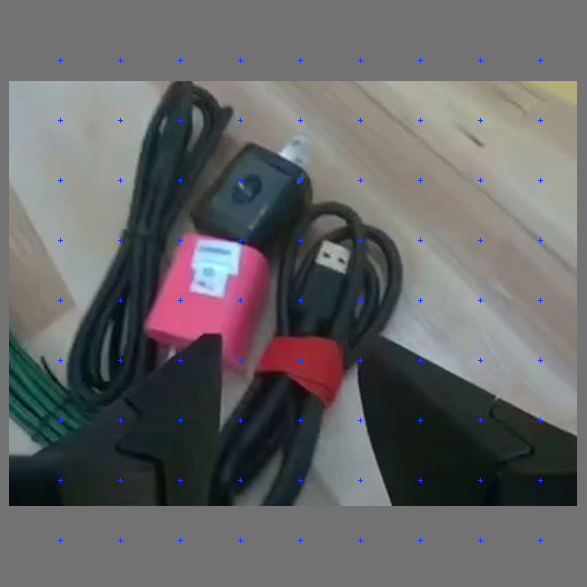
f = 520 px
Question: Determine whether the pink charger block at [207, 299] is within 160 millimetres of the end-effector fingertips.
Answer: yes

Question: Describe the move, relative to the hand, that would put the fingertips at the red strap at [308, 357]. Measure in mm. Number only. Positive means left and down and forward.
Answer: [-10, +32, +51]

